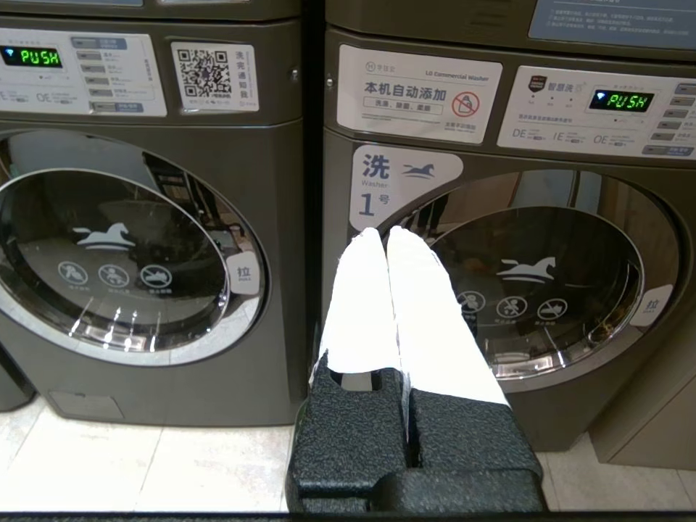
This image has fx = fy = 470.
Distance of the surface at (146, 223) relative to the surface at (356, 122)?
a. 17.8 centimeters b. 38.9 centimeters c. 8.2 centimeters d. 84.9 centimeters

b

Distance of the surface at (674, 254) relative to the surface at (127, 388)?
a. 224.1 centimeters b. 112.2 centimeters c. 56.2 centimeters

b

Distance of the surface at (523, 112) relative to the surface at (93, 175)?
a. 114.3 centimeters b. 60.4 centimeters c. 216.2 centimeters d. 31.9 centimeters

b

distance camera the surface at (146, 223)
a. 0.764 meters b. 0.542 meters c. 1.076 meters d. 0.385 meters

a

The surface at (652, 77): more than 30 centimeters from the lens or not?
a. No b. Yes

b

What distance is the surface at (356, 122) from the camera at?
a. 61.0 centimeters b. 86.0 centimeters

a

